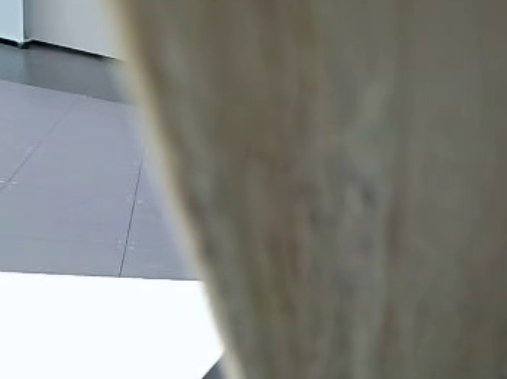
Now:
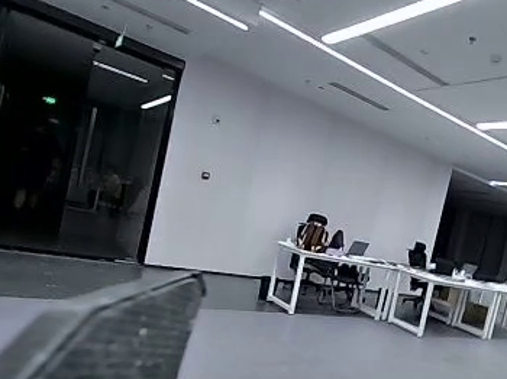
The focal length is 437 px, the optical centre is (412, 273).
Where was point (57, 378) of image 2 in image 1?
on the gripper
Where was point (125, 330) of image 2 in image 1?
on the gripper
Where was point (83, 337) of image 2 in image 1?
on the gripper
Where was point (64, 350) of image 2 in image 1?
on the gripper
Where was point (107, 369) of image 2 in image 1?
on the gripper
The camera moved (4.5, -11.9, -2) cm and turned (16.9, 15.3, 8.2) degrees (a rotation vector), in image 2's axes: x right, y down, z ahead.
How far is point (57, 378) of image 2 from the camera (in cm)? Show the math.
In image 1: it moves with the camera, so can't triangulate
Depth by eye ≈ 5.0 cm
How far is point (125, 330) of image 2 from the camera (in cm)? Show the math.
In image 1: it moves with the camera, so can't triangulate
Depth by eye ≈ 6.6 cm
